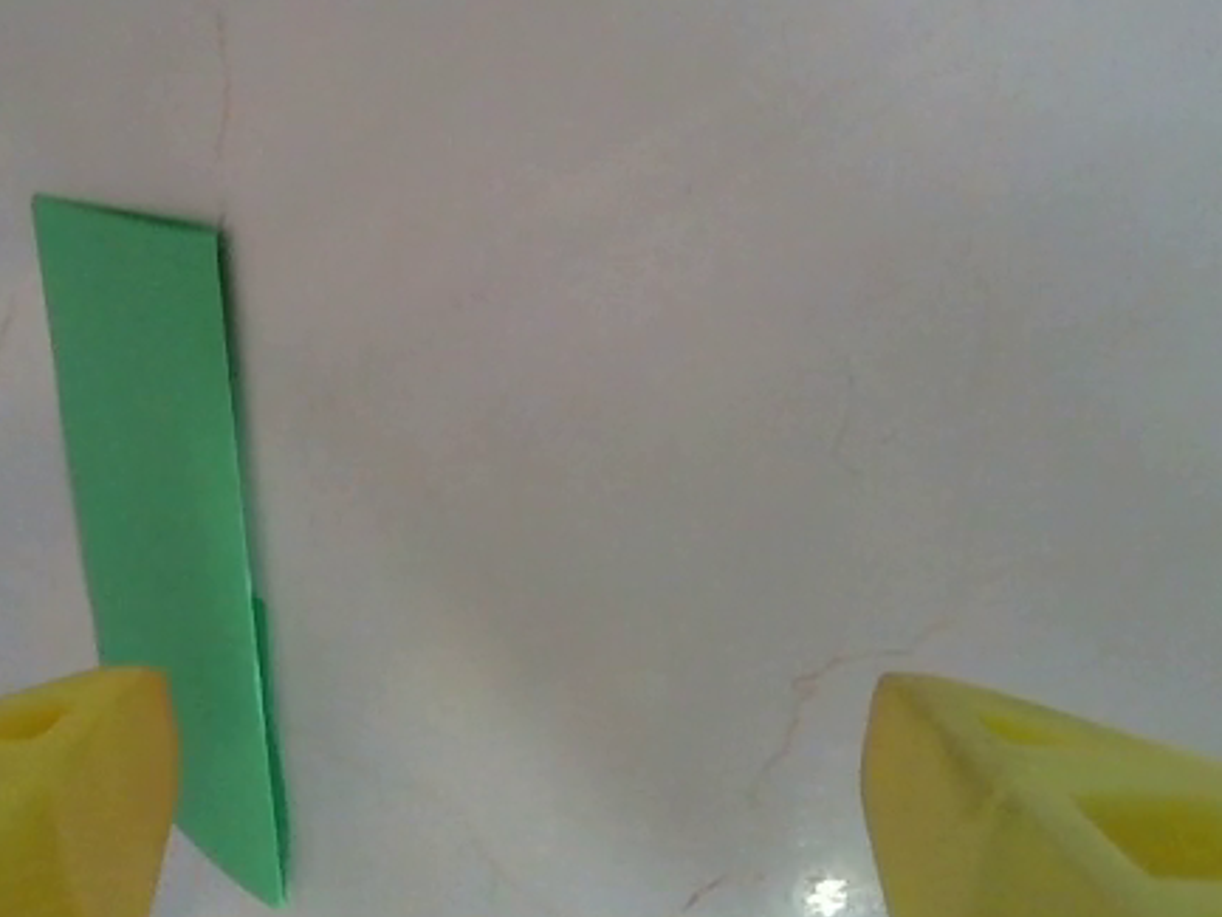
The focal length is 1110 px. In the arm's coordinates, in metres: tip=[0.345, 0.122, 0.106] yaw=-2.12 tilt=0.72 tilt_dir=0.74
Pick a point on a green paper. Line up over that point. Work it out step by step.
Green paper: at (136, 320)
Where the gripper would land: (929, 423)
Offset right in the picture ≈ -0.211 m
Offset up in the picture ≈ -0.023 m (measured parallel to the ground, though from here the point appears above the landing spot)
Picture right, in the arm's axes = (cos(yaw), sin(yaw)) = (cos(-2.12), sin(-2.12)) = (-0.522, -0.853)
Picture up, in the arm's axes = (-sin(yaw), cos(yaw)) = (0.853, -0.522)
Move = offset right · picture right + offset up · picture up = -0.211 · (-0.522, -0.853) + (-0.023) · (0.853, -0.522) = (0.091, 0.192) m
Goal = tip + move = (0.345, 0.122) + (0.091, 0.192) = (0.436, 0.314) m
Length of the move = √(0.091² + 0.192²) = 0.212 m
Lined up before the move (within 0.02 m)? 0.212 ≥ 0.02, so no
